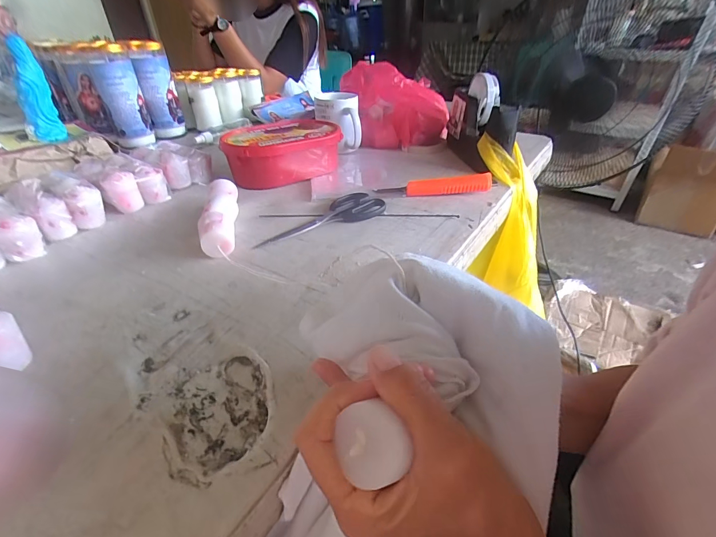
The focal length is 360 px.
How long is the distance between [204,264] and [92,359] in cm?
13.6

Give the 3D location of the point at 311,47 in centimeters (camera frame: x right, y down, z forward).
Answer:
(-21.5, -103.1, 169.5)

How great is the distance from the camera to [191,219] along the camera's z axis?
19.07 inches

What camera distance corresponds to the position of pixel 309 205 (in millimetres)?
506

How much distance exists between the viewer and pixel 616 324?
103.6 cm

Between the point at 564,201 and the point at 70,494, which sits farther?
the point at 564,201

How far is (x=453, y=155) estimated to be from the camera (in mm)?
679

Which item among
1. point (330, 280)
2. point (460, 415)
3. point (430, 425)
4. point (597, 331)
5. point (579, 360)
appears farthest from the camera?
point (597, 331)

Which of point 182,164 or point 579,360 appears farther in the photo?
point 579,360

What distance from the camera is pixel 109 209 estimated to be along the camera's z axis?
1.596 ft

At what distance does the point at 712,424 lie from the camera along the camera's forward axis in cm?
16.4

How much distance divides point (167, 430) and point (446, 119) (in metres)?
0.69

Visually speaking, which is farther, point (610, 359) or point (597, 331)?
point (597, 331)

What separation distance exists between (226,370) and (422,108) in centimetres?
59.2

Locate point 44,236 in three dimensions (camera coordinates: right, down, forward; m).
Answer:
(-0.368, -0.038, 0.427)

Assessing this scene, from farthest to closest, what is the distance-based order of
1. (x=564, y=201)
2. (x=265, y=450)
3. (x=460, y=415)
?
(x=564, y=201)
(x=265, y=450)
(x=460, y=415)

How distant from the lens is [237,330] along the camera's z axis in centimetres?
31.1

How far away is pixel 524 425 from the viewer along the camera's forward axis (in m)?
0.20

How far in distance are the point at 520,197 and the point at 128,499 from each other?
0.59 meters

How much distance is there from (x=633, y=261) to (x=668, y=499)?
1.93m

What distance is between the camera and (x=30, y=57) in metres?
0.58

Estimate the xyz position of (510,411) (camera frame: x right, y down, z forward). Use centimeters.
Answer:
(8.3, 7.8, 19.8)

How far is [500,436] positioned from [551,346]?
58 mm
